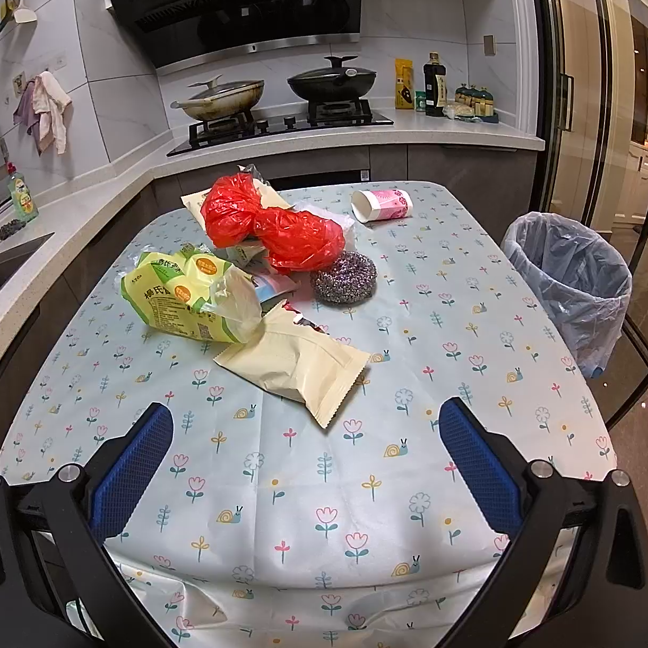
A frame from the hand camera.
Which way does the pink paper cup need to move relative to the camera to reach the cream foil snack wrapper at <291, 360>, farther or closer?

Closer

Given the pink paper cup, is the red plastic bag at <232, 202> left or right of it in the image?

Left

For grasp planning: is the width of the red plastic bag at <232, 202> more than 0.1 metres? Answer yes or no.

No

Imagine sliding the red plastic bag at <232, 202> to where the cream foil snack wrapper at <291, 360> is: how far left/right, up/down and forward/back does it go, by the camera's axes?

Right 0.066 metres, down 0.159 metres and back 0.054 metres

